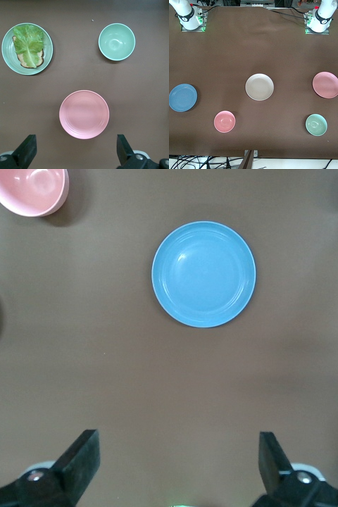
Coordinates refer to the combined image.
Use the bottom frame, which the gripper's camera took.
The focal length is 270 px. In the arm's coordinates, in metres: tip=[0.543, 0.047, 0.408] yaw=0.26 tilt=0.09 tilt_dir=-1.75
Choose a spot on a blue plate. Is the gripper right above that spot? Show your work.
Blue plate: at (204, 275)
Where the gripper would land: (200, 328)
Offset right in the picture ≈ 0.009 m
Offset up in the picture ≈ 0.107 m
Picture right, in the arm's axes = (cos(yaw), sin(yaw)) = (cos(0.26), sin(0.26)) = (0.966, 0.257)
Picture up, in the arm's axes = (-sin(yaw), cos(yaw)) = (-0.257, 0.966)
Move = offset right × picture right + offset up × picture up = 0.009 × (0.966, 0.257) + 0.107 × (-0.257, 0.966) = (-0.019, 0.106) m
New position = tip + move = (0.543, 0.047) + (-0.019, 0.106) = (0.524, 0.153) m
Distance to move = √((-0.019)² + 0.106²) = 0.108 m
Lined up (within 0.02 m)? 0.108 ≥ 0.02, so no
